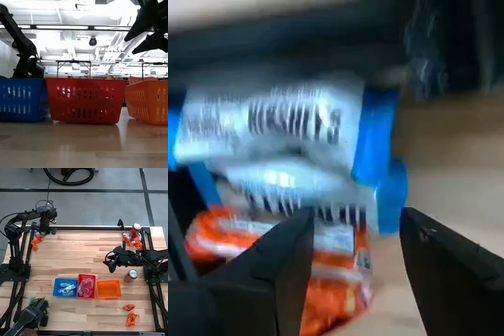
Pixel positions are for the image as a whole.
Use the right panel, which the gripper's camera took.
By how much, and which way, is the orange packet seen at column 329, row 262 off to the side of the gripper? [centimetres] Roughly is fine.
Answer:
Left by 1 cm
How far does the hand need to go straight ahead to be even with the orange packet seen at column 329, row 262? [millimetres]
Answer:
5 mm
